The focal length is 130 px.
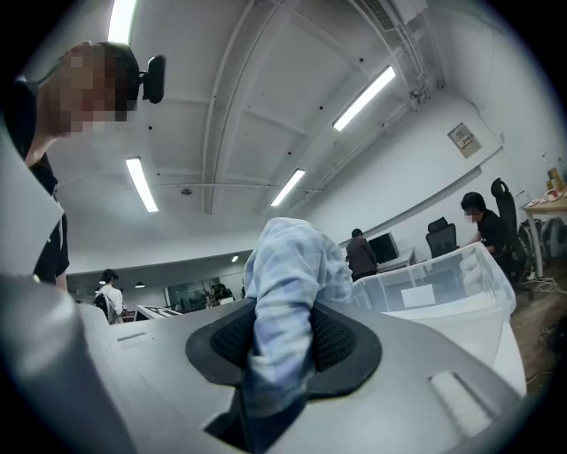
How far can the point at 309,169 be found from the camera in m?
3.09

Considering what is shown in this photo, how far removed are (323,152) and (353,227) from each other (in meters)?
1.95

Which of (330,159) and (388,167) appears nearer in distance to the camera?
(388,167)

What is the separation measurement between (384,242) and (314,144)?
7.407 feet

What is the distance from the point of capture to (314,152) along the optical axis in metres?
2.62

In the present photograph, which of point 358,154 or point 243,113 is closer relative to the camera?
point 243,113

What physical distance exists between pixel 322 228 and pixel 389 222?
187.8 cm

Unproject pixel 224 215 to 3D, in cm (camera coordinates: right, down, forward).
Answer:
(-177.0, -42.0, 377.4)

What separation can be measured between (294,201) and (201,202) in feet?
8.84

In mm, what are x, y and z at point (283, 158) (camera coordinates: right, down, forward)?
(-24, -1537, 2703)

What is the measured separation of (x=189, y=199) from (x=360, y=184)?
4.15 m

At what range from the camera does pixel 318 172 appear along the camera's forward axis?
3.27 meters

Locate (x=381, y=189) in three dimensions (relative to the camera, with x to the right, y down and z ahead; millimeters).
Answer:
(2104, -863, 2464)

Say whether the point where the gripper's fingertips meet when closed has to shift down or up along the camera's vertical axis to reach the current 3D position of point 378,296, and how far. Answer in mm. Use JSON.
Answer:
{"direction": "down", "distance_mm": 309}

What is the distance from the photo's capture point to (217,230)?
353.1cm

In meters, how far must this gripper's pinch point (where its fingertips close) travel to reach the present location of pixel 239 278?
5.71

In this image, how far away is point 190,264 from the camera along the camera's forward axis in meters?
4.44

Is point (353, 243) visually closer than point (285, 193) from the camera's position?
Yes

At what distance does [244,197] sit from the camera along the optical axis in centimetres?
351.2

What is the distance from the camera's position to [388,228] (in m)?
2.52

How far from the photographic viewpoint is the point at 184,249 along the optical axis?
293.4 centimetres

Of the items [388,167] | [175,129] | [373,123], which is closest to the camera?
[175,129]

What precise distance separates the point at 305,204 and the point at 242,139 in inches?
115.61

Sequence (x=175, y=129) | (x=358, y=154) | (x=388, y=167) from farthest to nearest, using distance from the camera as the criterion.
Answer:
(x=358, y=154), (x=388, y=167), (x=175, y=129)

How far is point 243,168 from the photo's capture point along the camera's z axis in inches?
103.80

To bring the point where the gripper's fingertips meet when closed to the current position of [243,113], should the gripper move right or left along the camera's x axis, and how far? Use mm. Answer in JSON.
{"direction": "left", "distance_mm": 612}

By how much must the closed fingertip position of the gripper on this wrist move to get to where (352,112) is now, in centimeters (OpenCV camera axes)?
(93.4, -165.0, 125.5)
